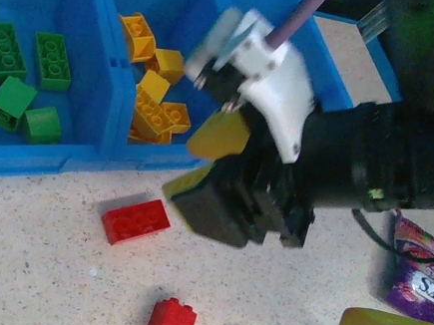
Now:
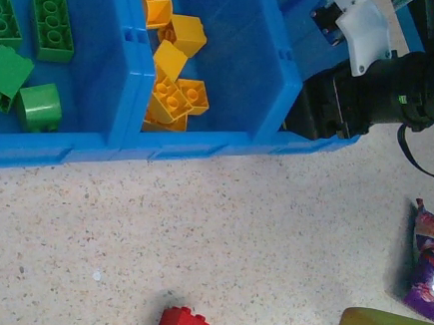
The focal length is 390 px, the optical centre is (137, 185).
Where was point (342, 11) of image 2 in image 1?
moved
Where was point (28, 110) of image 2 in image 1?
[32, 127]
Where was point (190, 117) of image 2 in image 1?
[174, 134]
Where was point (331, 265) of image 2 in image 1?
[314, 267]
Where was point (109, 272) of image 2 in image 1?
[104, 269]
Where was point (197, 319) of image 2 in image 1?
[185, 309]
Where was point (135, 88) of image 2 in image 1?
[119, 105]
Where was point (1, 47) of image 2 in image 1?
[9, 77]
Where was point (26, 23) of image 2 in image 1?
[31, 59]
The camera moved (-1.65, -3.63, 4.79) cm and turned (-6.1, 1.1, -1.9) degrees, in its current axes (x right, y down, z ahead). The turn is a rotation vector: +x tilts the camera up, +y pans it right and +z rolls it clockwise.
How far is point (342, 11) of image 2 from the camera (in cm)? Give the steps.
Same point in image 1: it moved, so can't triangulate
Estimated depth ≈ 33.1 cm
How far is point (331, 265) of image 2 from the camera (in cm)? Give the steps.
Same point in image 1: (314, 267)
Lens distortion: small
With the camera's turn undone = (314, 267) rotated by (6.1, -1.1, 1.9) degrees = (300, 229)
Shift in y = 229 − 265 = -36 px
Pixels from centre = 229 − 185 = 44 px
Depth = (focal length × move down − pixels from centre × move ahead) ÷ shift = (390 × (-3.63) − 44 × 4.79) ÷ (-36) = (-1415.7 − 210.76) ÷ (-36) = -1626.46 ÷ (-36) = 45.2 cm
